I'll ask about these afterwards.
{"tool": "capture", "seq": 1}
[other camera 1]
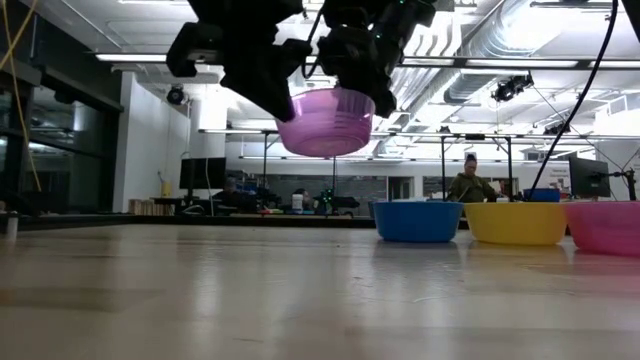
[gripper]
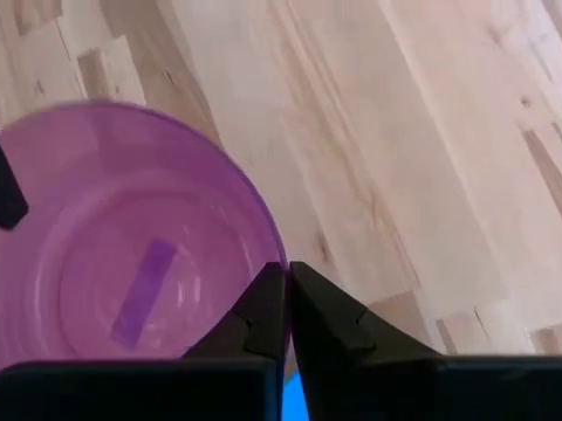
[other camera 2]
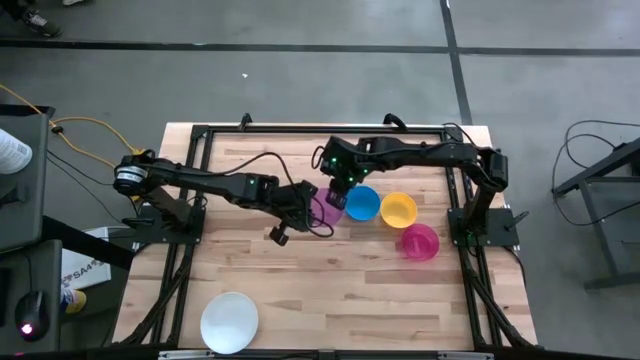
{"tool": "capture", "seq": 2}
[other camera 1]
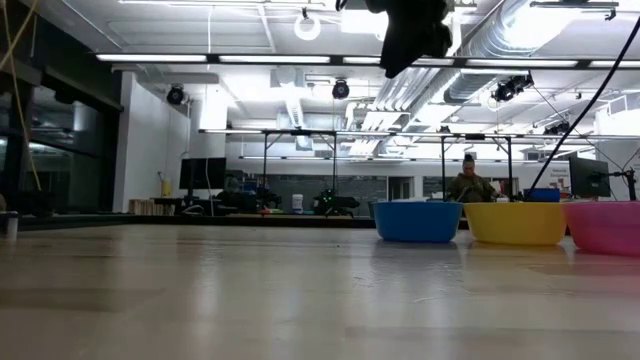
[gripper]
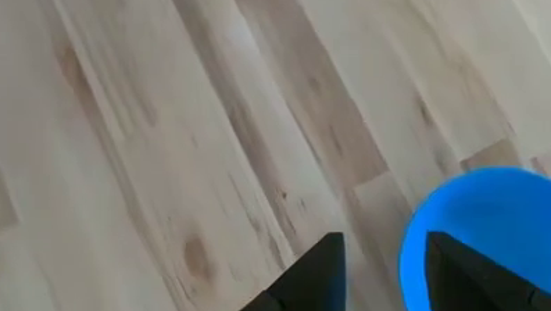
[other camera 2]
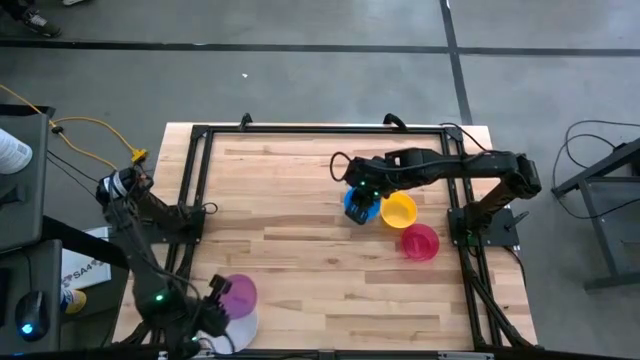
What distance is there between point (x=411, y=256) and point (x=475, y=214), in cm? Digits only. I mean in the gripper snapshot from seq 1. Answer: 4.7
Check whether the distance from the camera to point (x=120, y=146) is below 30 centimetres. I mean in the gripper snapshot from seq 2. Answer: no
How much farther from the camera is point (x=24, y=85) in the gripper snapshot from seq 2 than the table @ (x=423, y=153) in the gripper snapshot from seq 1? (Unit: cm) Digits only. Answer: 15.1
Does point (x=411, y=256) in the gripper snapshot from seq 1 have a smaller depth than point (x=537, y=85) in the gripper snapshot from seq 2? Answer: yes
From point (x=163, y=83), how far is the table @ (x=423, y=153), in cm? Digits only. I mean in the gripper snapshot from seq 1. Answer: 19.2
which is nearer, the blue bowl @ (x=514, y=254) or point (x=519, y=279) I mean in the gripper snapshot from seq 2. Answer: point (x=519, y=279)
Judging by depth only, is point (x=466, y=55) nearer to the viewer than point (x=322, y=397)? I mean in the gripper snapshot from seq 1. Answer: no
